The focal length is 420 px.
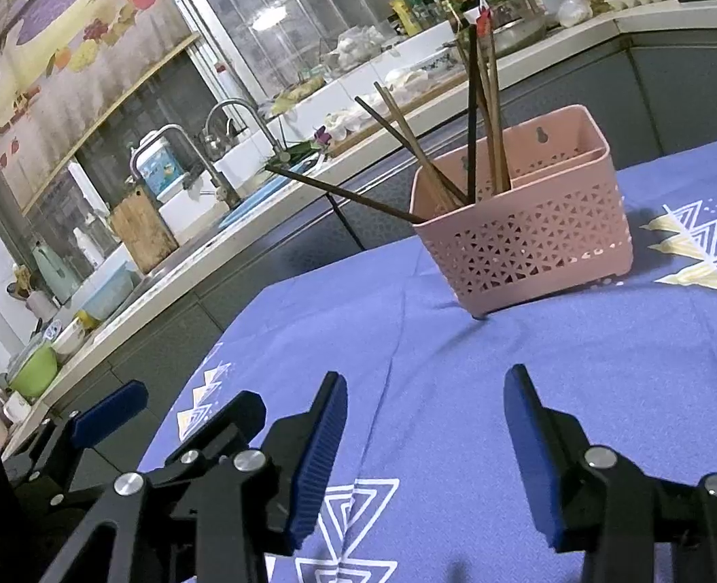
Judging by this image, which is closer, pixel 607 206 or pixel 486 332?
pixel 607 206

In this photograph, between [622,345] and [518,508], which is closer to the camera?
[518,508]

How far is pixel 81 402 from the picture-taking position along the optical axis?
991 millimetres

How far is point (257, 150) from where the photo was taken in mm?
1252

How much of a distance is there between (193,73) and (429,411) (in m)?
1.386

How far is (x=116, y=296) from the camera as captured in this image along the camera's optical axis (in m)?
1.235

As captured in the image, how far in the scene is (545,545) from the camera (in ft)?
0.594

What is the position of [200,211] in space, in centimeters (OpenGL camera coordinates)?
(-53.2, 25.7, -130.7)

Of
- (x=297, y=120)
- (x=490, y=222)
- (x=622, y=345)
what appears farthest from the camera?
(x=297, y=120)

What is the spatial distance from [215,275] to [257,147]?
0.564m

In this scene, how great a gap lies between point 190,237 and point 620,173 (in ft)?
4.121

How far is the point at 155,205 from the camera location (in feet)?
4.245

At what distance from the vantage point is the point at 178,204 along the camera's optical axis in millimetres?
1299

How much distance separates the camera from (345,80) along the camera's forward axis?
1.183 metres

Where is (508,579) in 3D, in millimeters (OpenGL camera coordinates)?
(74, -158, -178)

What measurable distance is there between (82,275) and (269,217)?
114.2 cm

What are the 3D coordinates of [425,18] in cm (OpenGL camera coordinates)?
(18.5, 87.7, -113.4)

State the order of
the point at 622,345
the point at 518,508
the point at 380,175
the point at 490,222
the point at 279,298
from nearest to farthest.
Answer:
1. the point at 518,508
2. the point at 622,345
3. the point at 490,222
4. the point at 279,298
5. the point at 380,175

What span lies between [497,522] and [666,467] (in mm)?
102

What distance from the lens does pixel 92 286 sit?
141.7 centimetres

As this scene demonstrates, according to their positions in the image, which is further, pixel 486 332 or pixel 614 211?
pixel 486 332

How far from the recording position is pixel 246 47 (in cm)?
128.0

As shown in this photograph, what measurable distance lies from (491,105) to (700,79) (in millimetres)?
617
